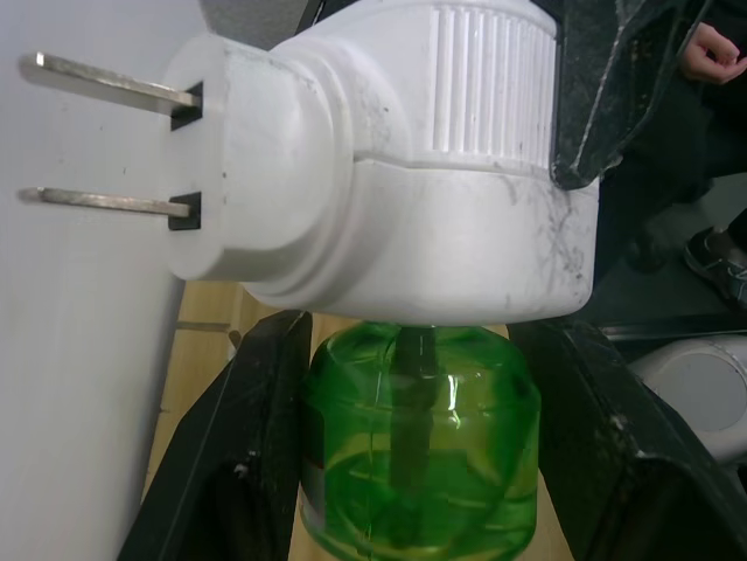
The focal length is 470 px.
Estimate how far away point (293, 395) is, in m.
0.07
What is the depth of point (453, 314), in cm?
6.2
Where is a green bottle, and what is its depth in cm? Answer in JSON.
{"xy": [421, 415], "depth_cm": 6.4}
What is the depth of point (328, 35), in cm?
6.3
